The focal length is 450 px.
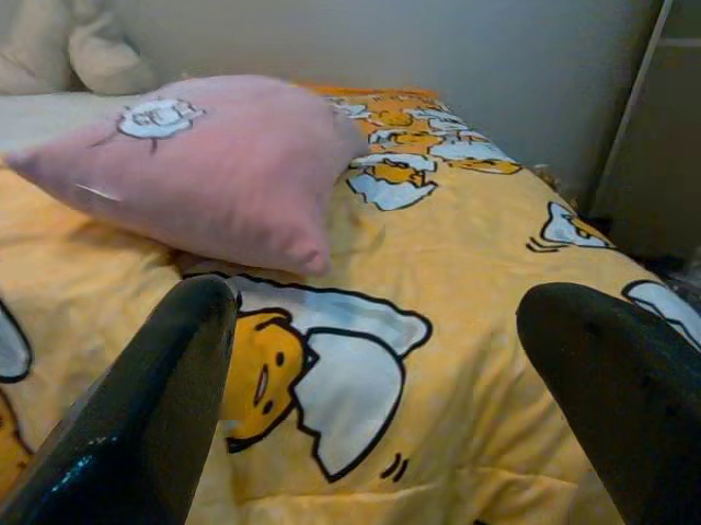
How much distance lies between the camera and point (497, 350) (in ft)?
1.236

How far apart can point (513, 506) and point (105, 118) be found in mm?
497

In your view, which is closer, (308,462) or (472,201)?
(308,462)

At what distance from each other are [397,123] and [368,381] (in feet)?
2.609

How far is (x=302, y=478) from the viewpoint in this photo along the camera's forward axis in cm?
36.7

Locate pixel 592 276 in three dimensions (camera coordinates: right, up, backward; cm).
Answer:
(25.1, -1.8, -46.0)

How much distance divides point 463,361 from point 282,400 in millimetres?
153

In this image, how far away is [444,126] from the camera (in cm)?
103.7

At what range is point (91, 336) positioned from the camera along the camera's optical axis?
0.336m

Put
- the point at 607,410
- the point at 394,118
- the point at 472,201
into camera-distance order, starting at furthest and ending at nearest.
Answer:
1. the point at 394,118
2. the point at 472,201
3. the point at 607,410

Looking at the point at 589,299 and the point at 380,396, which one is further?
the point at 380,396

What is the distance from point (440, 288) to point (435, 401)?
0.382ft

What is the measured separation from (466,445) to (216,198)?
29.2cm

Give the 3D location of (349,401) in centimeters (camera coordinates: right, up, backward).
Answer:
(0.0, -11.6, -36.0)

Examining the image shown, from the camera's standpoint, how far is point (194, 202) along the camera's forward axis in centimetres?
36.6

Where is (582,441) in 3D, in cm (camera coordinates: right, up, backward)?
(4.5, -3.5, -8.6)

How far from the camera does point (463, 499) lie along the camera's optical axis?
0.384 metres

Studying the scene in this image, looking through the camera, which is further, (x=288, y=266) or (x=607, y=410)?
(x=288, y=266)

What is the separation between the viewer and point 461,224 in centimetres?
54.0

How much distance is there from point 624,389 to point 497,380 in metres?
0.318

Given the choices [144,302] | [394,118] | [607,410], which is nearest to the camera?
[607,410]

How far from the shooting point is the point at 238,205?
0.365 m

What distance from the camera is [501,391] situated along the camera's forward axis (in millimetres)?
370
